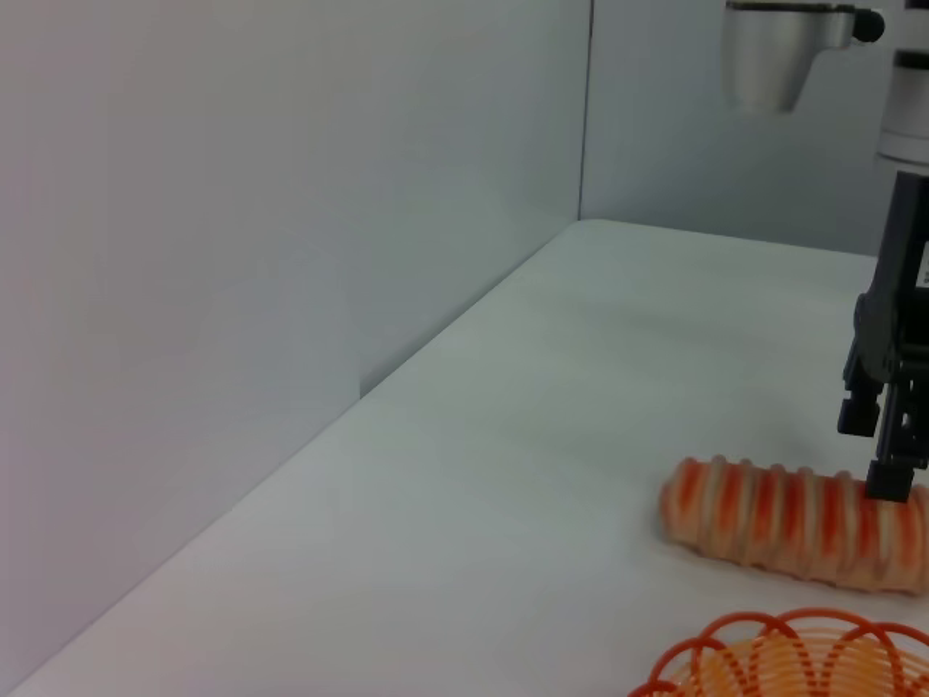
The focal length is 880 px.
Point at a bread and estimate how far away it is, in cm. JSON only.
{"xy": [801, 523], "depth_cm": 40.6}
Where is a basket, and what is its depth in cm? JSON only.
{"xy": [815, 652], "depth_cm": 36.1}
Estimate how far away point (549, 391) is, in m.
0.575
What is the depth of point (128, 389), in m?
0.397
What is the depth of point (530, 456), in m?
0.514
